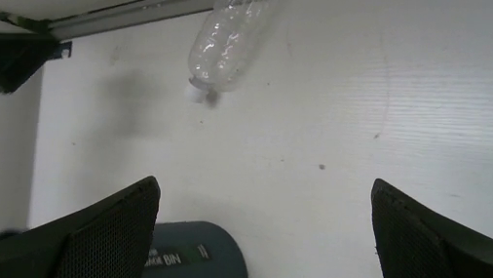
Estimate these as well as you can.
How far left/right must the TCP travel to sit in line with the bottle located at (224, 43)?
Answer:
Roughly 0.068m to the left for the bottle located at (224, 43).
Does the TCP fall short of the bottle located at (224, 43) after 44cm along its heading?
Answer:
No.
